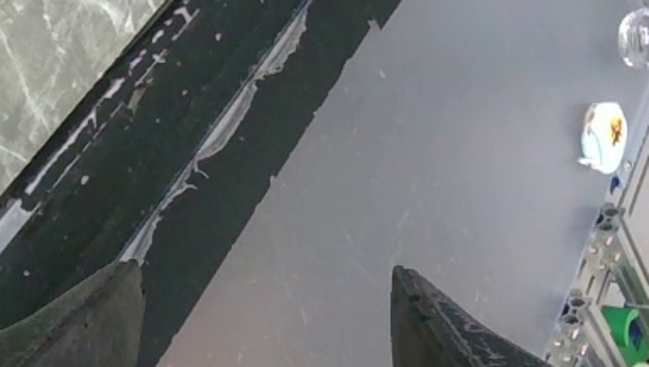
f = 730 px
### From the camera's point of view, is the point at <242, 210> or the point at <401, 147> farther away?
The point at <401, 147>, I'd say.

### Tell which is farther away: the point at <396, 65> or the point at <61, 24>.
Probably the point at <396, 65>.

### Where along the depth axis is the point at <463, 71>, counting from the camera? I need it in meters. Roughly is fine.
Its depth is about 0.61 m.

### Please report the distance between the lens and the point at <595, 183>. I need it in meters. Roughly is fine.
Close to 0.79 m.

